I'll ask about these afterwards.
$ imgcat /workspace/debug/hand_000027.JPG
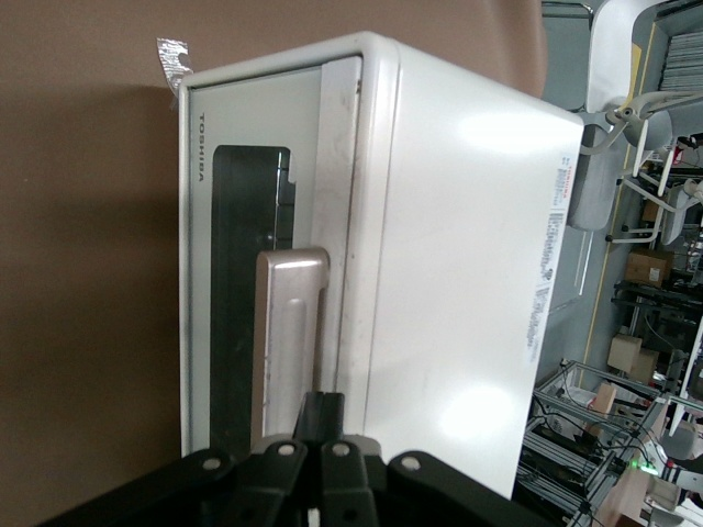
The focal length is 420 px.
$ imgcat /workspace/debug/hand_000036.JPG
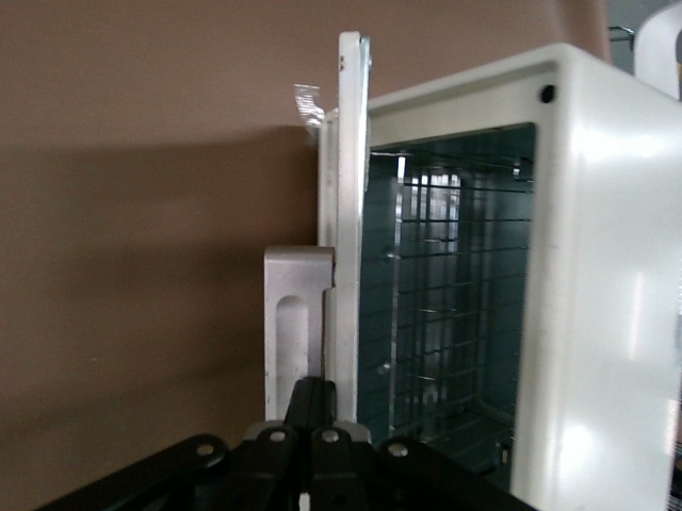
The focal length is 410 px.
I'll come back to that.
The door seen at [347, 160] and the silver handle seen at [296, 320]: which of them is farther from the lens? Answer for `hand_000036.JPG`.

The silver handle

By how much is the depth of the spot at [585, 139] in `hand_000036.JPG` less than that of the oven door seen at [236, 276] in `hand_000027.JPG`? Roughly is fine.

7 cm

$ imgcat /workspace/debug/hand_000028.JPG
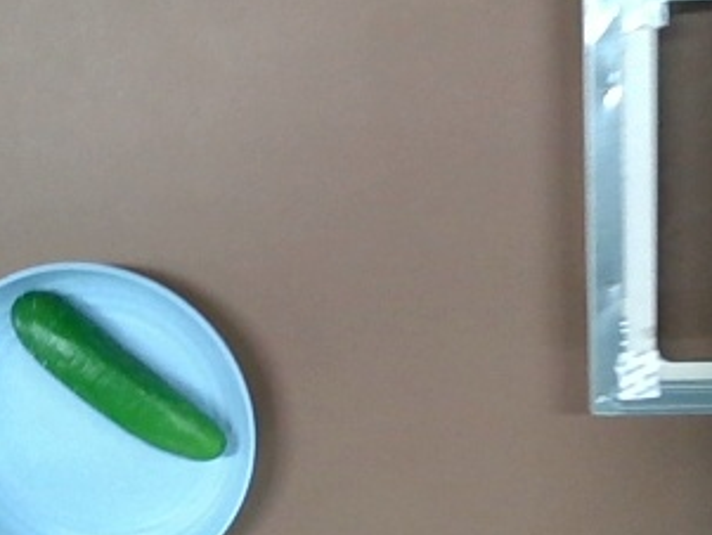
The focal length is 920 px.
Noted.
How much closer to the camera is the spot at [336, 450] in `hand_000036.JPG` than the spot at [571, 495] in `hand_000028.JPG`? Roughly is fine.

52 cm

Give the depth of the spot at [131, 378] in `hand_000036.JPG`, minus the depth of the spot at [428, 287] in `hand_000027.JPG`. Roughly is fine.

7 cm

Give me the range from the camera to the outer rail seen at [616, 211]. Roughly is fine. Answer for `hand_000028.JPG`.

56 cm

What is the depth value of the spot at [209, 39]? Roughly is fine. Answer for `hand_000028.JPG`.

60 cm

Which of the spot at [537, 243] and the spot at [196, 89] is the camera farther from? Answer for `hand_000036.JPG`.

The spot at [196, 89]

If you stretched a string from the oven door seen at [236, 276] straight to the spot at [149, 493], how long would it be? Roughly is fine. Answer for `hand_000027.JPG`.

16 cm

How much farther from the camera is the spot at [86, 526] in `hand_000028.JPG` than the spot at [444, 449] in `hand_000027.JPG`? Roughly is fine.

42 cm

